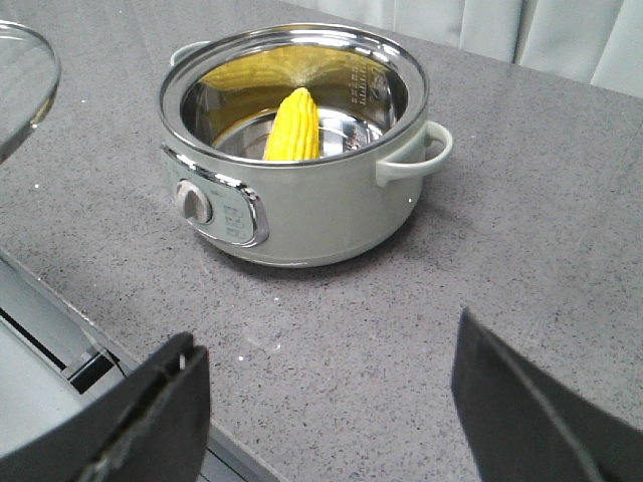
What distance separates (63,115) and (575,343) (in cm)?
65.1

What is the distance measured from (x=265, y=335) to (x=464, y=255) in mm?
200

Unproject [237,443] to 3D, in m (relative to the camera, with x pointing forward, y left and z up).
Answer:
(0.352, 0.057, -0.151)

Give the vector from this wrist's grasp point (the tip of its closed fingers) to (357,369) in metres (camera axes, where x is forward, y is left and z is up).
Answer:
(0.272, -0.027, -0.078)

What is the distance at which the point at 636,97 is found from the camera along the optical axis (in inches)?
25.27

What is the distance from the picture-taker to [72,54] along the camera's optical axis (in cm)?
78.8

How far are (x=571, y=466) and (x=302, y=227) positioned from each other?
33.6 cm

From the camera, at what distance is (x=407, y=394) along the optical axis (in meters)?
0.372

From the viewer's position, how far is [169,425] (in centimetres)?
9.2

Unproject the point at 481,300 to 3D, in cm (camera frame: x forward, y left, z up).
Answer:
(42.9, -14.1, -6.2)

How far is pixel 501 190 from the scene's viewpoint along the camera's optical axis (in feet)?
1.731

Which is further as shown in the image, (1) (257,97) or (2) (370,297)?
(1) (257,97)

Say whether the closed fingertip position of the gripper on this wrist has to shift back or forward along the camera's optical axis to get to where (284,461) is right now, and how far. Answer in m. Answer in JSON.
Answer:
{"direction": "forward", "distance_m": 0.226}

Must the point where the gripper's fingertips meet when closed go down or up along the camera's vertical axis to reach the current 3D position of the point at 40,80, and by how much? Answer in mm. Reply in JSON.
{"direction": "up", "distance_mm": 125}

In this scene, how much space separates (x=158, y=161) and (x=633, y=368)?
20.18 inches

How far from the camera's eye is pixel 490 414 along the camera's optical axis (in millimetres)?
93

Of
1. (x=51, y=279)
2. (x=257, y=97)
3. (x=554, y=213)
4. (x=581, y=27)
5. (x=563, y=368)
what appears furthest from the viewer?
(x=581, y=27)

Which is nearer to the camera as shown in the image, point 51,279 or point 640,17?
point 51,279

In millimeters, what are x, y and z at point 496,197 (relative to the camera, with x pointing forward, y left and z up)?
(520, -187, 33)

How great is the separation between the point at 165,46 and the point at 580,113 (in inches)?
24.28

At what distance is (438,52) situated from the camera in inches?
29.54

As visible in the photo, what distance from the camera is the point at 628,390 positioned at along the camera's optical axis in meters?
0.368

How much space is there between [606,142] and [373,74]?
297 millimetres

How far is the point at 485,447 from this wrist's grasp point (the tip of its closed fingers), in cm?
3.7

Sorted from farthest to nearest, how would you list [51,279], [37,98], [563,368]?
1. [51,279]
2. [563,368]
3. [37,98]

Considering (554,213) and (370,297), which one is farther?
(554,213)

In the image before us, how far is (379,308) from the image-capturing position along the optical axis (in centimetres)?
42.7
